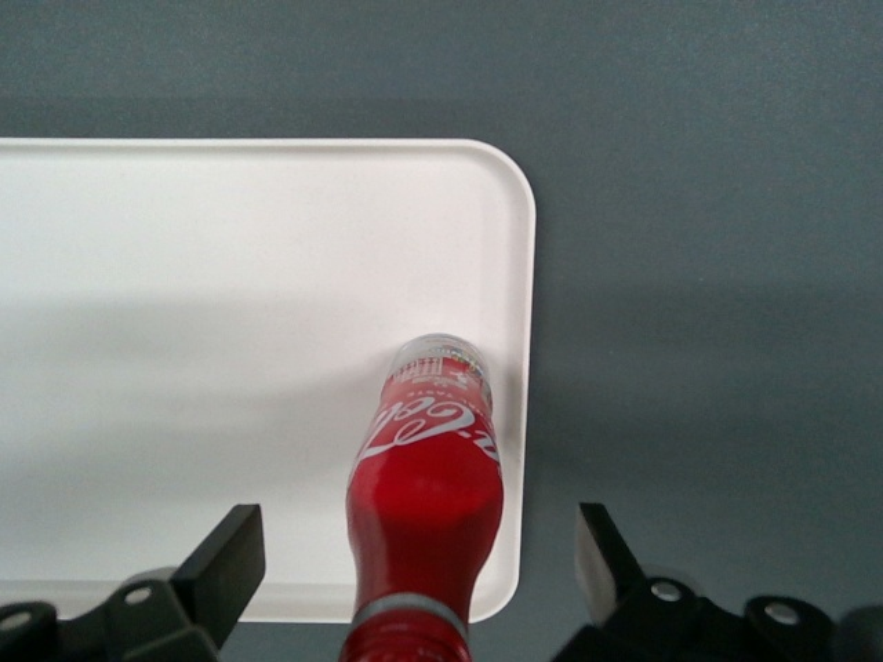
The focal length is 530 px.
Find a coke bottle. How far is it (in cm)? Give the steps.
Pixel: (429, 483)
Edge pixels: (346, 496), (502, 503)
Apparent size = sqrt((502 - 346)^2 + (503 - 496)^2) = 156 px
Physical size ≈ 4.6 cm
Depth = focal length * physical size / apparent size = 530 * 4.6 / 156 = 15.6 cm
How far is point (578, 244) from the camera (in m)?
0.265
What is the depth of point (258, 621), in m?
0.307
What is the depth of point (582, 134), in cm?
25.1
